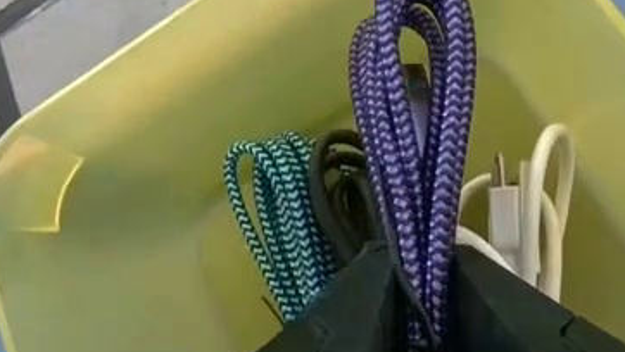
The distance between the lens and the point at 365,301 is 78 mm.
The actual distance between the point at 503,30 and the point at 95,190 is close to 116 mm.
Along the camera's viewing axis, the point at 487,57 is 162 mm out.
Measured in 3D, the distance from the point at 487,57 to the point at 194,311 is 118 mm.
